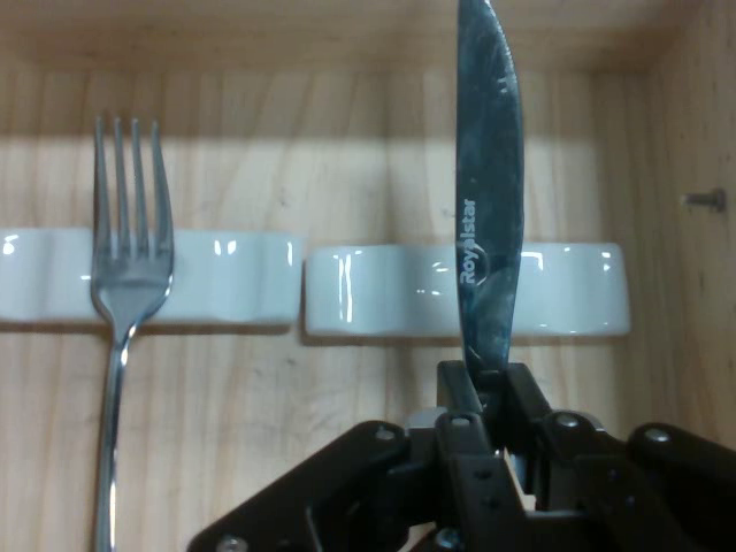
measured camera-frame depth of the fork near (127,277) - 0.25m.
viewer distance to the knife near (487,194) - 0.17m.
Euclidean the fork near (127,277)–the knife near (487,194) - 0.14m.
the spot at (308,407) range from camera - 0.25m.
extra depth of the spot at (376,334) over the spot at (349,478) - 0.13m.
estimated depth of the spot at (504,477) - 0.11m.
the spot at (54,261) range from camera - 0.25m.
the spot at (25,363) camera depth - 0.25m.
